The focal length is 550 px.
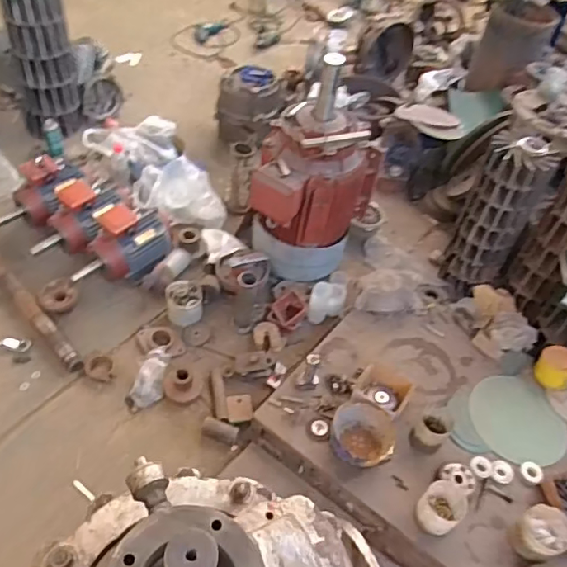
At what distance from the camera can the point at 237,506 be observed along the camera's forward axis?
2.397 ft

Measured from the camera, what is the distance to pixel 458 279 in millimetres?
2015

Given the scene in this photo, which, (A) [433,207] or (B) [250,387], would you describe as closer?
(B) [250,387]

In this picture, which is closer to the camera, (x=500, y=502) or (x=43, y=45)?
(x=500, y=502)

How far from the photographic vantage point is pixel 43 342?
68.15 inches

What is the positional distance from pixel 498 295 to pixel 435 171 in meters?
0.68

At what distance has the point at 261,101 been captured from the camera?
240.0cm

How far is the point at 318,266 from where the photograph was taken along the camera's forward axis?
196.6 cm

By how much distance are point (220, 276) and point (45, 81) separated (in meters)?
1.15

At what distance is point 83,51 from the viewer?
246.8 centimetres

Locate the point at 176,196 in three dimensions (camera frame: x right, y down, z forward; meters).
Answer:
(-0.424, -0.346, 2.202)

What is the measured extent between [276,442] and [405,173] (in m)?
1.36

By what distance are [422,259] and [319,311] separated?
0.57 metres

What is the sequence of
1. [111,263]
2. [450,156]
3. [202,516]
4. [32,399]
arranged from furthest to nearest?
[450,156] > [111,263] > [32,399] > [202,516]

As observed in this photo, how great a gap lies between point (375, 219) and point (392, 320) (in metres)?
0.47

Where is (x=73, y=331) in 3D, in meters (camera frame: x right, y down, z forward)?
(-0.691, 0.157, 1.827)

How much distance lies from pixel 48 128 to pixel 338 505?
1894 mm

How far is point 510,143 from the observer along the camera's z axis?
1703mm

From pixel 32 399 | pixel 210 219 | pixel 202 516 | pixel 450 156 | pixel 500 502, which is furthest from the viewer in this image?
pixel 450 156

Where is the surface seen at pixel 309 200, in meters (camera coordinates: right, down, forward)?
(0.080, -0.260, 1.730)

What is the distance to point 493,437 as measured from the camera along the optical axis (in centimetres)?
158.4

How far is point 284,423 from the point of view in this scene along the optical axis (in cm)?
156.7

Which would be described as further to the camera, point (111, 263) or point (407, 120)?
point (407, 120)
